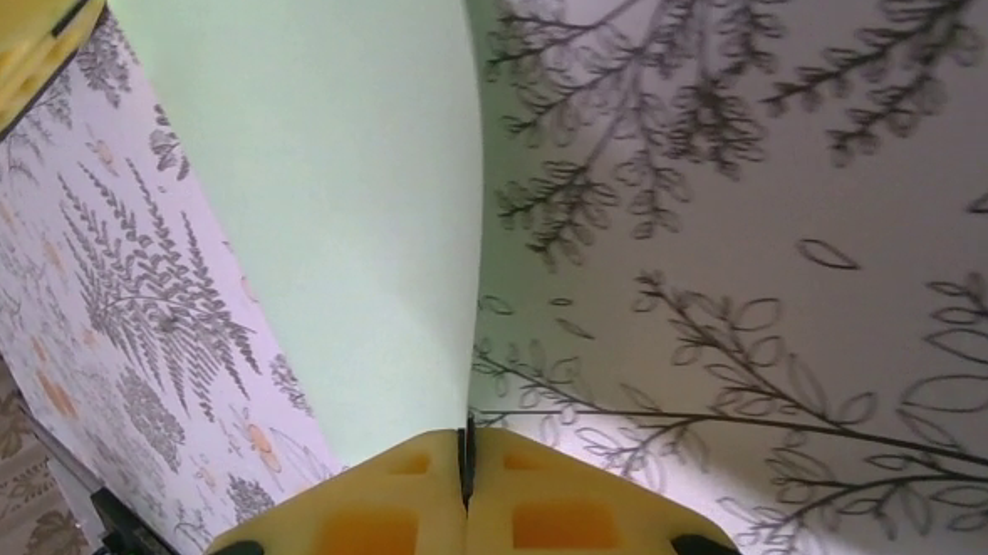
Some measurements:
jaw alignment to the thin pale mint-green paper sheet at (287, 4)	left: 2.9 cm / up: 5.7 cm
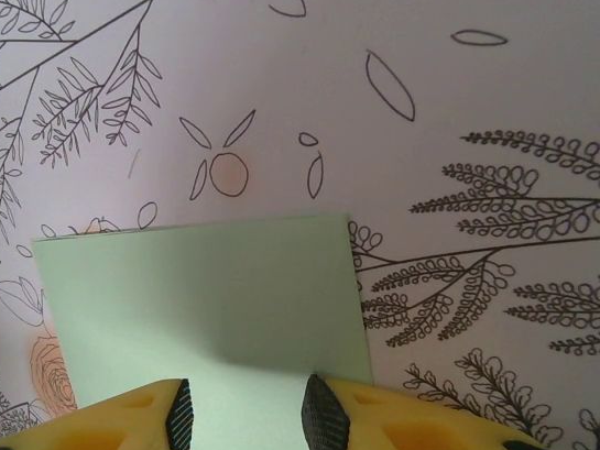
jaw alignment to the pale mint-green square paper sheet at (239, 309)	left: 0.4 cm / up: 1.6 cm
